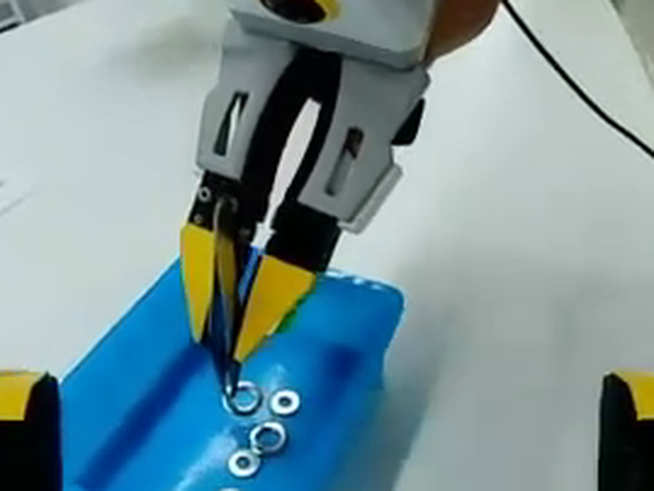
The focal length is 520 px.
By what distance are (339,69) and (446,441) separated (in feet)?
0.614

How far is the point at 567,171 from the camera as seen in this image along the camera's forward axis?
439 mm

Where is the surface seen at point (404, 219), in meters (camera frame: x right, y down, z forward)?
(0.059, -0.019, 0.390)

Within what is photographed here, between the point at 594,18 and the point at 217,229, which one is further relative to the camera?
the point at 594,18

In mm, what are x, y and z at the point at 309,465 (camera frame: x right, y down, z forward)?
(-8, 109, 236)

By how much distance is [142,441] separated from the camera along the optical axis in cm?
24.1

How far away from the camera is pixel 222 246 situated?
0.195 metres

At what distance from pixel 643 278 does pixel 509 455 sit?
0.182 metres

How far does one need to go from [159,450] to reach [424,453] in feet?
0.430

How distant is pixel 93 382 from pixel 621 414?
216mm

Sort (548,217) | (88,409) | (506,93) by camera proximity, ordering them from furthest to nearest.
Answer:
(506,93) → (548,217) → (88,409)

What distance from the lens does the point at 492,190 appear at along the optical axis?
41.8 cm

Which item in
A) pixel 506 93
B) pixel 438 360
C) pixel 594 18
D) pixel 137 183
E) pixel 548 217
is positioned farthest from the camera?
pixel 594 18

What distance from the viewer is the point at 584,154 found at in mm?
462

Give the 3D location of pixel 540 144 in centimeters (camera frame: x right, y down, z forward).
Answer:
(21.5, -9.5, 47.8)

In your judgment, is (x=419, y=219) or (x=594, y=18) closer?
(x=419, y=219)

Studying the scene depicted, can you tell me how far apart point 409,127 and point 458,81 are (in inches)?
18.04

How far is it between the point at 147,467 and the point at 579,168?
42.9cm

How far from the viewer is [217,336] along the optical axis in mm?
201

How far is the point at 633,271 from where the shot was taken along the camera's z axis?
333mm

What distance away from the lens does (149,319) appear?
253 millimetres

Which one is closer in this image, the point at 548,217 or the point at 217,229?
the point at 217,229

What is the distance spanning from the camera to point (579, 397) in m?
0.258
